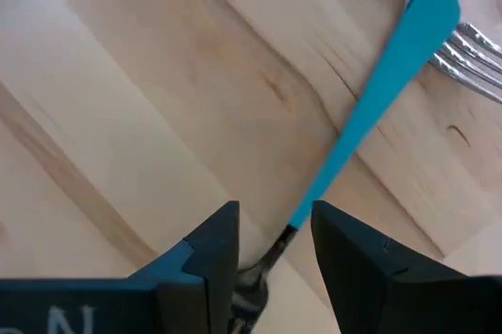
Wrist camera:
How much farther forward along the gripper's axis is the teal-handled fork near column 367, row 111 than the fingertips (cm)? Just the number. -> 3.4
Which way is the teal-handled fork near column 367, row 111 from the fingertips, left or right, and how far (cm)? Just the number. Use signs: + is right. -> 3.8
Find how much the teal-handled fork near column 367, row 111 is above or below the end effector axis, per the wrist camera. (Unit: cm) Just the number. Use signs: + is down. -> -3.1
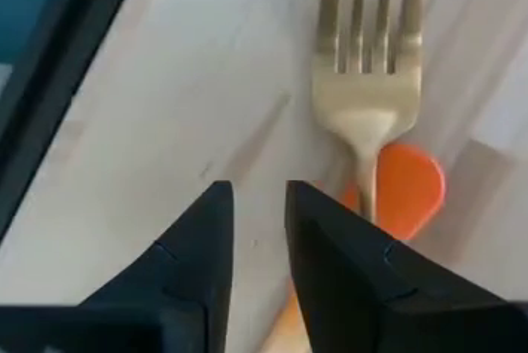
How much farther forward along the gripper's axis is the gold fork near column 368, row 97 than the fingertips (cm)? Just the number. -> 2.1
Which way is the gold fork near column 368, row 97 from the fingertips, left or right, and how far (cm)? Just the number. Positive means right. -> 2.6
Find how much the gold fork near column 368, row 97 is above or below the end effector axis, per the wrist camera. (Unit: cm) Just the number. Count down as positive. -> -1.8
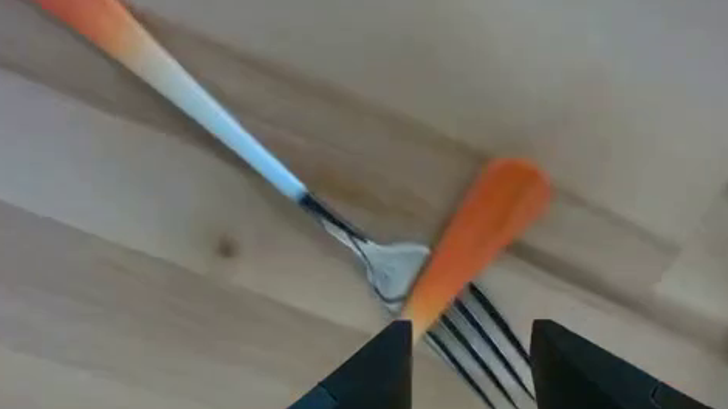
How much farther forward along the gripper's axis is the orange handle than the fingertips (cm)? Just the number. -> 2.9
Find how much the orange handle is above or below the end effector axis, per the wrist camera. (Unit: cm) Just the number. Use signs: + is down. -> -1.4
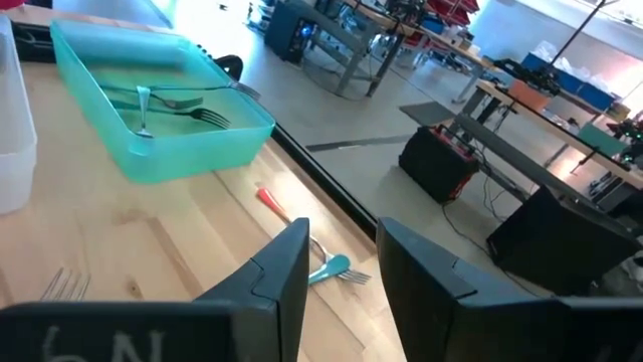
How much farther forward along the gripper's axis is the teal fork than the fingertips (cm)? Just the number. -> 20.9
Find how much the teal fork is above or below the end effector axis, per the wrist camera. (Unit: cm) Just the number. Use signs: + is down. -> 16.8
